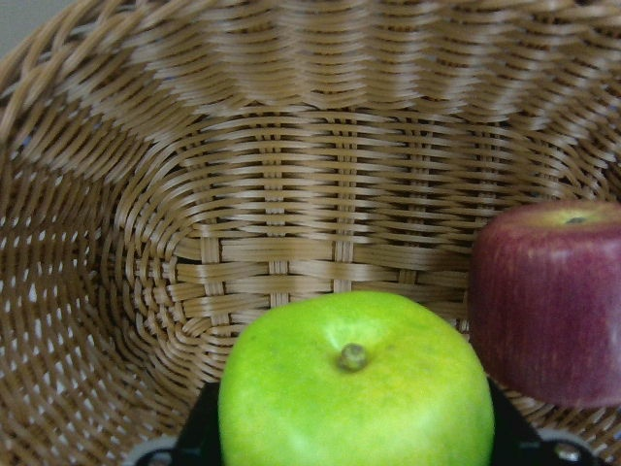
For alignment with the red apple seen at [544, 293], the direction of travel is right.
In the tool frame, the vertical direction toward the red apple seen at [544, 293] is up.
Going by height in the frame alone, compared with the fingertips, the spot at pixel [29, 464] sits lower.
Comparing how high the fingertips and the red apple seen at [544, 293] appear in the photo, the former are lower.
